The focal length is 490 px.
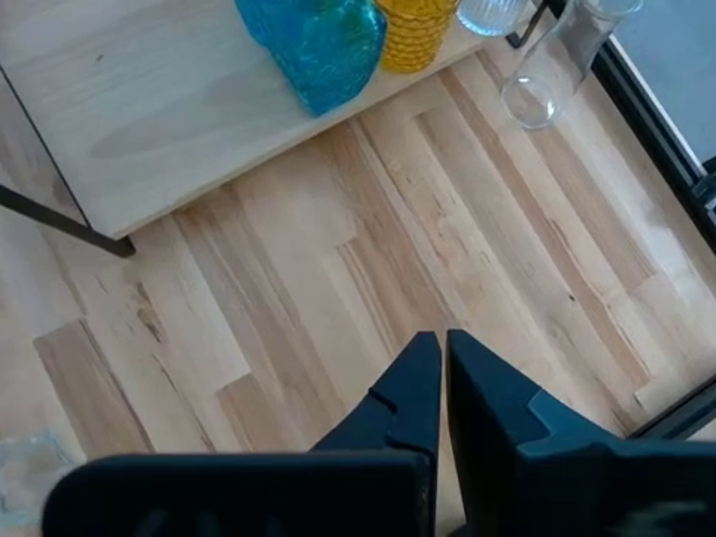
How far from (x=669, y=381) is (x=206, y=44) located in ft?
1.566

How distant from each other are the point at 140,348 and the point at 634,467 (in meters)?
0.404

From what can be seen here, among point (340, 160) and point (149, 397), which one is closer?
point (149, 397)

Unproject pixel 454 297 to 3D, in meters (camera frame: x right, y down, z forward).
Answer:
(0.082, 0.025, 0.405)

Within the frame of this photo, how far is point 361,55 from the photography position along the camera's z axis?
309 mm

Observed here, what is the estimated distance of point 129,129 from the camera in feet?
1.230

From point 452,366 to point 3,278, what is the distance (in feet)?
1.390

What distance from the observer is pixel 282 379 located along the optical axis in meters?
0.387

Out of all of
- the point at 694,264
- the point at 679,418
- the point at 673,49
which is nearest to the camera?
the point at 679,418

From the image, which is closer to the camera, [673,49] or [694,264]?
[694,264]

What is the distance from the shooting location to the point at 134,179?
14.47 inches

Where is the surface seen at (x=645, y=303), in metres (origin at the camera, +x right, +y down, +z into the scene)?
(0.256, 0.031, 0.410)

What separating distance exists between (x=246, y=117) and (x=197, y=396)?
218 millimetres

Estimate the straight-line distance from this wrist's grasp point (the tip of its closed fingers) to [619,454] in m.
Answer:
0.073

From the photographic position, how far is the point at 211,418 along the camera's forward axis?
1.246ft

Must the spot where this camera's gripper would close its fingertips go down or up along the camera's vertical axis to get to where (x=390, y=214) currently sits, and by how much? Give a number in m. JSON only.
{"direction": "up", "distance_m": 0.066}

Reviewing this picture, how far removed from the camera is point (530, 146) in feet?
1.426

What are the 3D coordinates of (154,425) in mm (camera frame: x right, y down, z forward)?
(-153, 119, 377)

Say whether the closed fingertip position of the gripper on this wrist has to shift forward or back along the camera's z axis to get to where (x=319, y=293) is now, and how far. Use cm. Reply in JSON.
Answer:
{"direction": "forward", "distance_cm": 29.4}

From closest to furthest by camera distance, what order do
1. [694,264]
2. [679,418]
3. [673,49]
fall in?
[679,418] < [694,264] < [673,49]

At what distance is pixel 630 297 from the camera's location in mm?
410

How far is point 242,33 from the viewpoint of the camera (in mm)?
395

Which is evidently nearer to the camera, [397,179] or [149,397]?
[149,397]

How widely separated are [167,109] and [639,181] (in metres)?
0.413

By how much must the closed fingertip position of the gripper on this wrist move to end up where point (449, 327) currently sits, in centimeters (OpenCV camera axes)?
(5.8, 3.1, 29.2)

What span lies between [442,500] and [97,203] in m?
0.342

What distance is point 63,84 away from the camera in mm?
380
